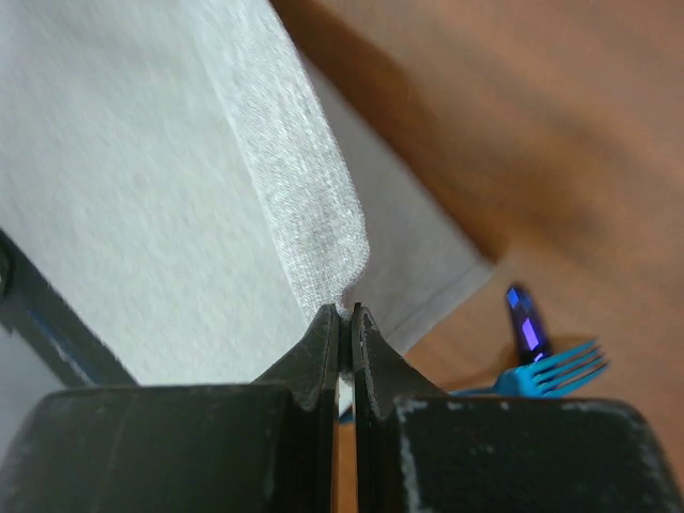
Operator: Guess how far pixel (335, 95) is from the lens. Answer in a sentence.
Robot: The camera is 25.5 cm from pixel (335, 95).
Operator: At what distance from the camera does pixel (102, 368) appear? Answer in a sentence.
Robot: Pixel (102, 368) sits about 45.1 cm away.
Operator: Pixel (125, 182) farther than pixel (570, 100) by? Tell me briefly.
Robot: Roughly 15.9 cm farther from the camera.
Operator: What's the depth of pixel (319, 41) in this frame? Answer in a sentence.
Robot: I'd estimate 25.1 cm.
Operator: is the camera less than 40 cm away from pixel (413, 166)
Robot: yes
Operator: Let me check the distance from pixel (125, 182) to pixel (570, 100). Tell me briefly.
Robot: Straight line: 34.1 cm.
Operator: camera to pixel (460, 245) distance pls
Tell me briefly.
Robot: Estimated at 24.4 cm.
